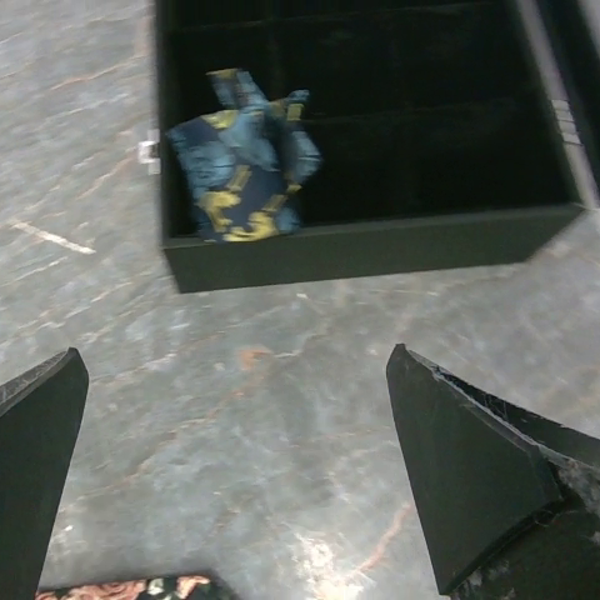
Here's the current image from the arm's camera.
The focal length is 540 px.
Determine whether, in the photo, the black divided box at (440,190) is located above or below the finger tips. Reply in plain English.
In the photo, the black divided box at (440,190) is above the finger tips.
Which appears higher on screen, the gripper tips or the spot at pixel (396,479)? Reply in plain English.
The gripper tips are higher in the photo.
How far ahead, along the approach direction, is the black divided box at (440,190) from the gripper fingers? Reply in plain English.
That'd be 8.4 in.
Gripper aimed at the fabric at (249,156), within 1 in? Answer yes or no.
No
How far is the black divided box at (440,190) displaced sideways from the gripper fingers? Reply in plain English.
Around 5.5 in right.
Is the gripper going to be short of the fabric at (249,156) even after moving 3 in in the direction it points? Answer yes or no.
Yes
